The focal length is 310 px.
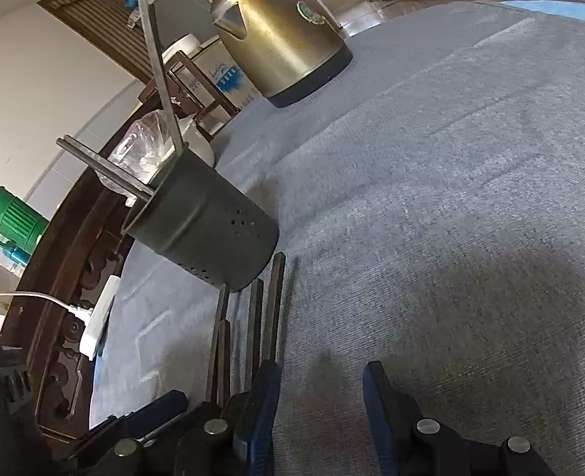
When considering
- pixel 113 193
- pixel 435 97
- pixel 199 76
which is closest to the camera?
pixel 435 97

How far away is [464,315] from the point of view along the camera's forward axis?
0.116 meters

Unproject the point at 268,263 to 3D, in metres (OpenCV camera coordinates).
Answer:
(-0.018, 0.019, 0.234)

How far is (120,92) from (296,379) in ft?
8.259

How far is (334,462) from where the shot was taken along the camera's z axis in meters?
0.113

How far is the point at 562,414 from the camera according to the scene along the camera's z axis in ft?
0.210

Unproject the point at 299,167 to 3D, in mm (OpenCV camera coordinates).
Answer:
(6, -68, 291)

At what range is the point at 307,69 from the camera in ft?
1.281

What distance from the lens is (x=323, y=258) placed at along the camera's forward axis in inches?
7.77

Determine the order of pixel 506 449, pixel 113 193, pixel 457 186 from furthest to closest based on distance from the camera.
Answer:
1. pixel 113 193
2. pixel 457 186
3. pixel 506 449

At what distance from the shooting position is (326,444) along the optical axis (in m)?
0.121

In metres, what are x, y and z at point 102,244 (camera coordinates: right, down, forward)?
(-0.412, -0.002, 0.575)

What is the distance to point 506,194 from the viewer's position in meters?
0.133

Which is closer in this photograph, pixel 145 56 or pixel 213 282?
pixel 213 282

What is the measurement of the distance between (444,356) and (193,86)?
175.7cm

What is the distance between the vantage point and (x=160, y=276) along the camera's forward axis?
393mm

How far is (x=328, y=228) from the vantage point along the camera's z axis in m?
0.210

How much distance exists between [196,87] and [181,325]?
1587mm

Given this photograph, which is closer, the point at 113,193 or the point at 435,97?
the point at 435,97

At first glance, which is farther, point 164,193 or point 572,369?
point 164,193

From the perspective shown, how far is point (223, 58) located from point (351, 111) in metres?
2.148

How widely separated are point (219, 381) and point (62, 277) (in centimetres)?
50.4

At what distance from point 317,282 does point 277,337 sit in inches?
1.68
